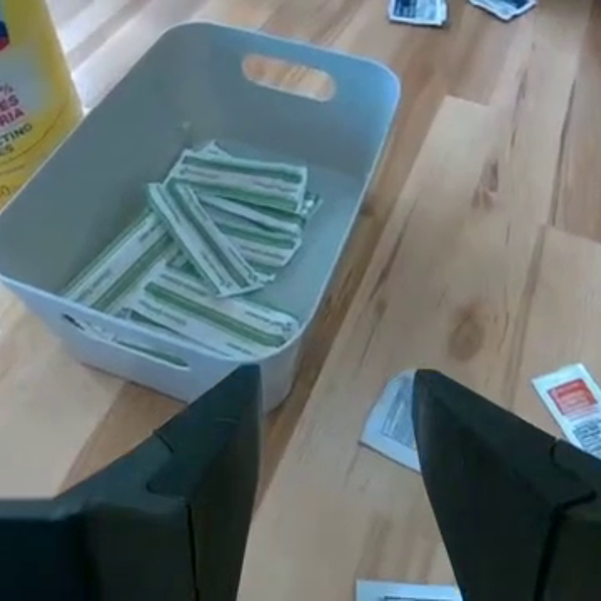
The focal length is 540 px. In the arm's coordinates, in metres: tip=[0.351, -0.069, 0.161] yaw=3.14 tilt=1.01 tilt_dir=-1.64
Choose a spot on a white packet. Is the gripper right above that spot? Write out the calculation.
White packet: at (578, 403)
Going straight down, the gripper lands at: (289, 566)
Offset right in the image ≈ 0.146 m
Offset up in the image ≈ 0.076 m
Image right, in the arm's axes = (cos(yaw), sin(yaw)) = (cos(3.14), sin(3.14)) = (-1.000, 0.002)
Image up, in the arm's axes = (-sin(yaw), cos(yaw)) = (-0.002, -1.000)
Move = offset right × image right + offset up × image up = 0.146 × (-1.000, 0.002) + 0.076 × (-0.002, -1.000) = (-0.146, -0.076) m
New position = tip + move = (0.351, -0.069) + (-0.146, -0.076) = (0.205, -0.145) m
Length of the move = √((-0.146)² + (-0.076)²) = 0.165 m
Lined up (within 0.02 m)? 0.165 ≥ 0.02, so no
